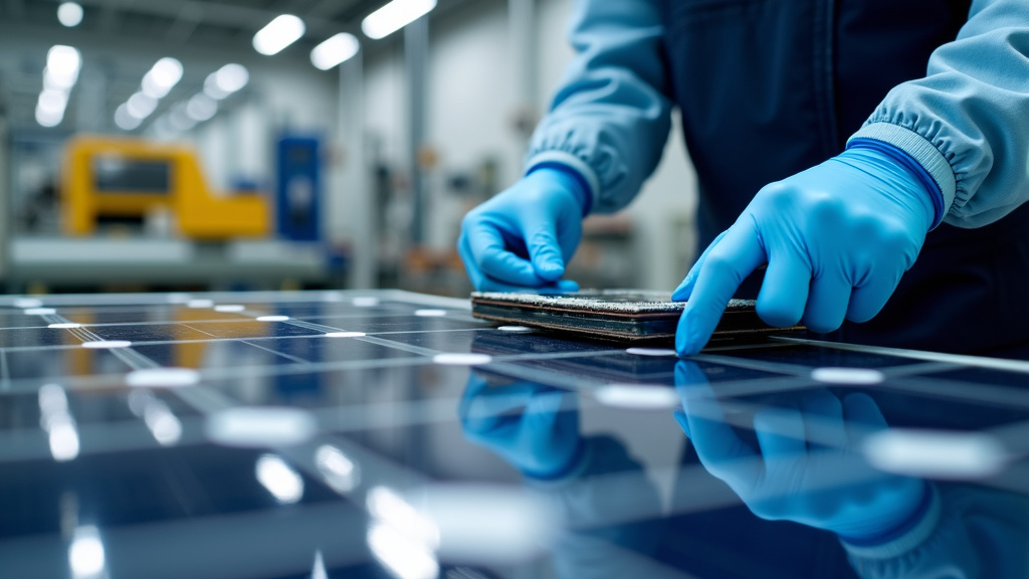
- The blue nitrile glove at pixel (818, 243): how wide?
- 9.6cm
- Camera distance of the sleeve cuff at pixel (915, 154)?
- 64.9cm
